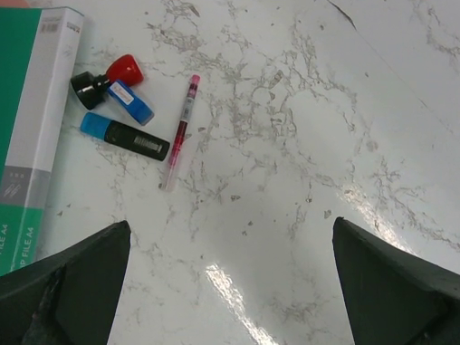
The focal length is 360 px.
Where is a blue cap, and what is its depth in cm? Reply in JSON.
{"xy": [94, 125], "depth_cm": 41.0}
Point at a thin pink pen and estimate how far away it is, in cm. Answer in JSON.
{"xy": [186, 111], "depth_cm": 41.3}
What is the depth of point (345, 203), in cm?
39.5
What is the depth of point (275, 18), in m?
0.432
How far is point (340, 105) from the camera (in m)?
0.411
